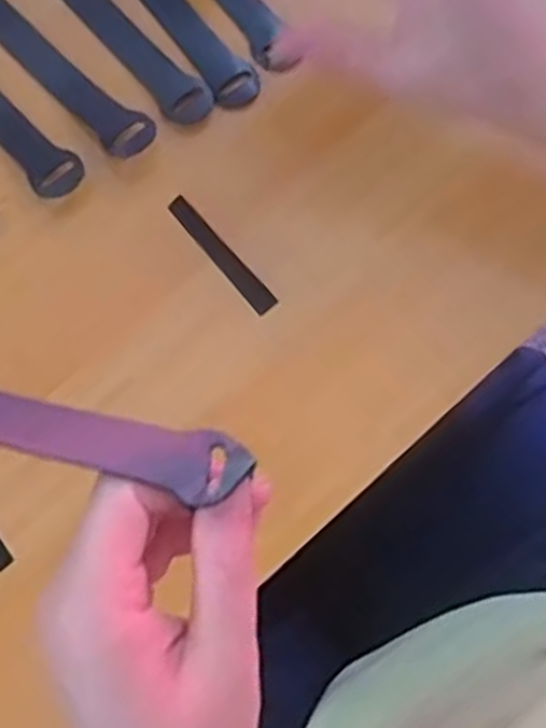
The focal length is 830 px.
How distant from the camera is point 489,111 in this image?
0.340 metres

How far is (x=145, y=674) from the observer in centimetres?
24.4

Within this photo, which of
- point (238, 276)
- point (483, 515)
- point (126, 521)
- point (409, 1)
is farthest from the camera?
point (483, 515)

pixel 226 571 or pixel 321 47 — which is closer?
pixel 226 571

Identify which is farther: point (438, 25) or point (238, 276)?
point (238, 276)

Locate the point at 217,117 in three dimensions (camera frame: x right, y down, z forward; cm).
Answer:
(-2.8, -12.6, 41.4)

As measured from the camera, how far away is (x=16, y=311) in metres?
0.393

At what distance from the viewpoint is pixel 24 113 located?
0.406 meters

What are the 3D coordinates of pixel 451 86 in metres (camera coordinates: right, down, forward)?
(0.073, -0.114, 0.336)

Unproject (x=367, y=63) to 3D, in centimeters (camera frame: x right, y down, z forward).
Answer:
(4.0, -12.7, 34.1)

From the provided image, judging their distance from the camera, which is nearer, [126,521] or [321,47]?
[126,521]

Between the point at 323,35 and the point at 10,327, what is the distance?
0.199 metres

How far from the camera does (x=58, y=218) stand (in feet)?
1.316

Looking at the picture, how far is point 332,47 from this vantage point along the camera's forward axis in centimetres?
34.3

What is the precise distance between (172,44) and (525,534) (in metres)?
0.312

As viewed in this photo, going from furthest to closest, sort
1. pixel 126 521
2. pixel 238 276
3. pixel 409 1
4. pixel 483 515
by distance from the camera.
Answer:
pixel 483 515 > pixel 238 276 > pixel 409 1 > pixel 126 521

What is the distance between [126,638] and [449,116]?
0.238 meters

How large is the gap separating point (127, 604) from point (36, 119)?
263 millimetres

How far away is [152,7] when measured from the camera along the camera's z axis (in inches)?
16.68

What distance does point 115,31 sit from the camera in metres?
0.418

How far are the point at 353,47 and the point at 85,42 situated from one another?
158 mm

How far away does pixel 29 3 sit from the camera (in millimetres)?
420

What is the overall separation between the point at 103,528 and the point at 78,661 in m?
0.038
